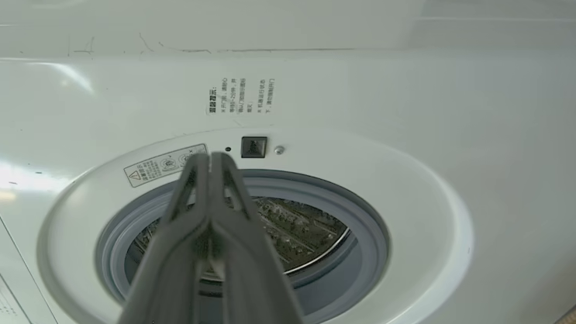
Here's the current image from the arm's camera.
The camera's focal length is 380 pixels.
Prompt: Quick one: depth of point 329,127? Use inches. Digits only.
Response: 12.2

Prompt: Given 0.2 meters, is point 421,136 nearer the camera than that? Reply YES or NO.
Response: NO.

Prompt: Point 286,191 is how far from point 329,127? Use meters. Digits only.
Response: 0.091

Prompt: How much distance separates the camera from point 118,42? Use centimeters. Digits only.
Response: 25.0

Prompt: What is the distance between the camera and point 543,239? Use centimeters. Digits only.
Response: 46.3

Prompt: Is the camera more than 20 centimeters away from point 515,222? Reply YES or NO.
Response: YES.

